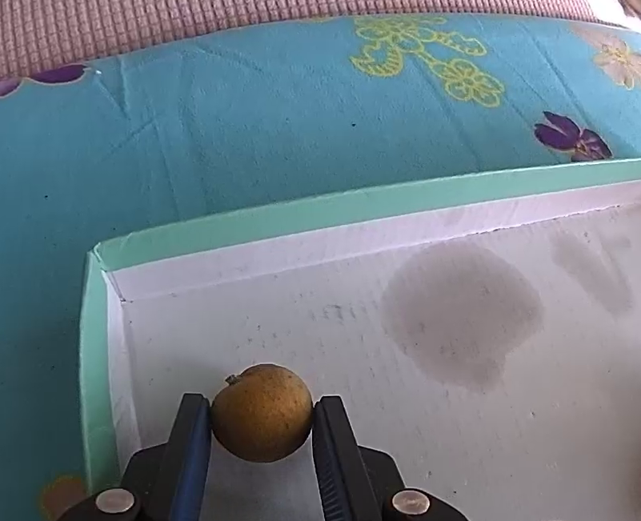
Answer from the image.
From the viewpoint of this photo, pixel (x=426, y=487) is 12.9 centimetres away.
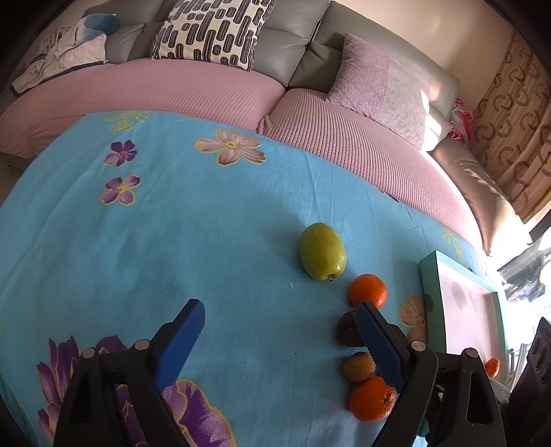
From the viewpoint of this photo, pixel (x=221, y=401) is 10.3 centimetres away.
